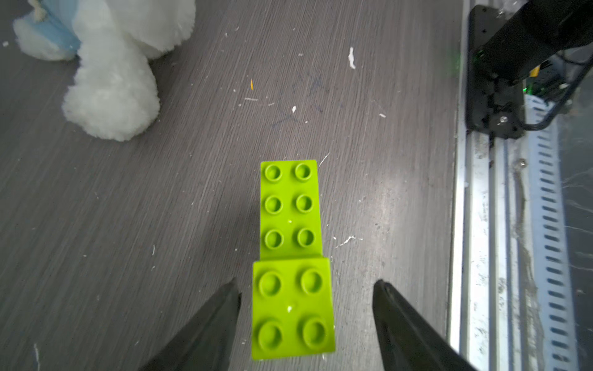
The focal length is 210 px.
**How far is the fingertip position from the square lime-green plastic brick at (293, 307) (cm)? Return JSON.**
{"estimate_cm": 1.6}

